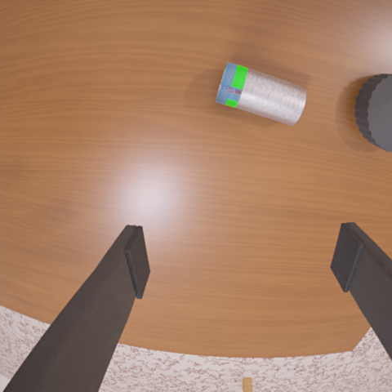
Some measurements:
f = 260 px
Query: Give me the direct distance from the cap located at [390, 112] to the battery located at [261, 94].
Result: around 9.4 cm
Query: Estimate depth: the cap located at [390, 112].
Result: around 13.1 cm
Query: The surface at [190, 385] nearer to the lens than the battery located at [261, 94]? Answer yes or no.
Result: no
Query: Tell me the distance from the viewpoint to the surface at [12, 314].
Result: around 176.5 cm
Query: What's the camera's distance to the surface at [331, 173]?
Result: around 17.3 cm
